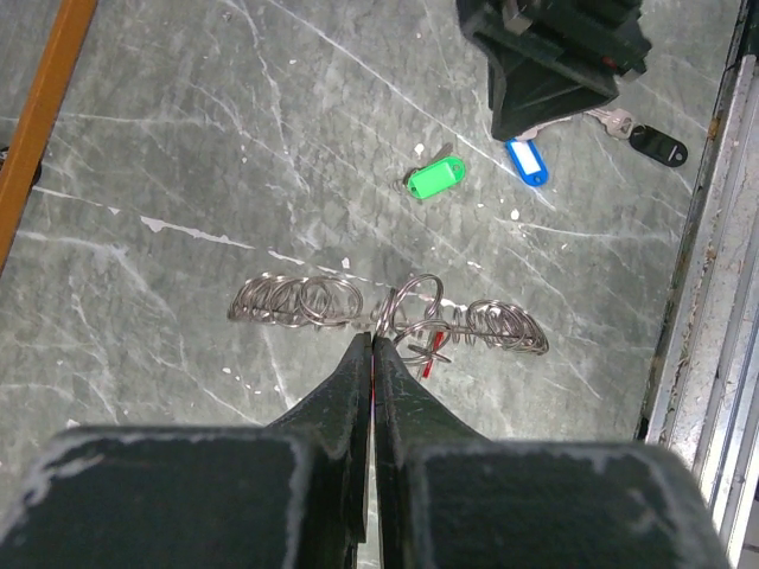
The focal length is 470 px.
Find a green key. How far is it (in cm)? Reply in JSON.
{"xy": [441, 174], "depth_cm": 37.5}
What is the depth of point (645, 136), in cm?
37.2
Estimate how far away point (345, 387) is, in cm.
9.9
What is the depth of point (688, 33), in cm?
38.1
